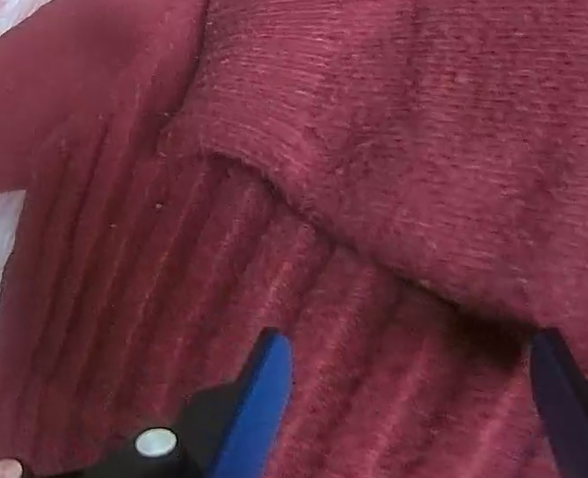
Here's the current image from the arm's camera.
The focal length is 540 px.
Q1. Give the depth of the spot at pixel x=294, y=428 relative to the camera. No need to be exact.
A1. It's 15 cm away.

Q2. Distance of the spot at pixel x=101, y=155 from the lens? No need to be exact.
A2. It's roughly 22 cm from the lens.

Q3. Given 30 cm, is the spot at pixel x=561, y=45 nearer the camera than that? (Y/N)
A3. Y

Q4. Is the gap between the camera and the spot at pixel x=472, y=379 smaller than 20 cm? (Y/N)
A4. Y

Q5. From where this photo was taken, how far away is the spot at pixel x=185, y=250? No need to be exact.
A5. I'd estimate 18 cm.

